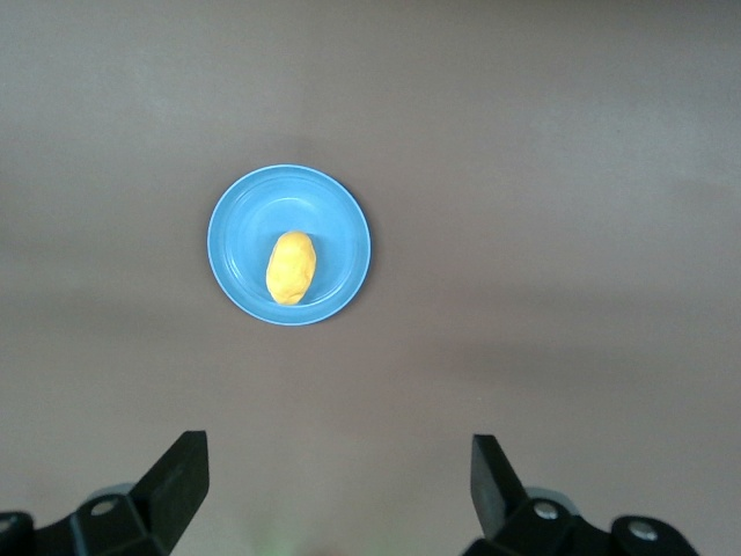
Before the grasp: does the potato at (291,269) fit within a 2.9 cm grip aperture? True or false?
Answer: false
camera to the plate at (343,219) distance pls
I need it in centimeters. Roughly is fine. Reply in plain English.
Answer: In camera coordinates, the plate at (343,219) has a depth of 56 cm.
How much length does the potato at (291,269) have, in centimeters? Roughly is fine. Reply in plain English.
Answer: Physically, the potato at (291,269) is about 9 cm in length.
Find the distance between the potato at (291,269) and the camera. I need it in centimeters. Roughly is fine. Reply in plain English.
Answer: The camera sees the potato at (291,269) at a depth of 52 cm.
